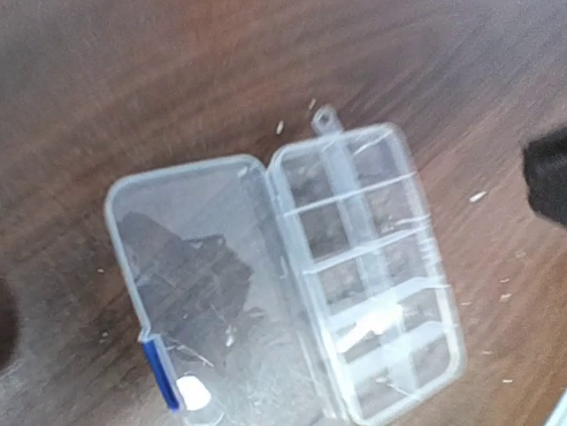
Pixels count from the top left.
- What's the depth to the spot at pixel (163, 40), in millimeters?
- approximately 165 mm
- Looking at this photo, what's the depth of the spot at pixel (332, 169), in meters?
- approximately 0.168 m
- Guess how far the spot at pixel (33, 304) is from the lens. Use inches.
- approximately 5.1 in
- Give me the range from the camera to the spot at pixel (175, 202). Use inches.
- approximately 6.1 in
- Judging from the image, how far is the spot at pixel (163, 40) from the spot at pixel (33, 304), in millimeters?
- approximately 130 mm
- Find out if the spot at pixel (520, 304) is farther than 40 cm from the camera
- nope
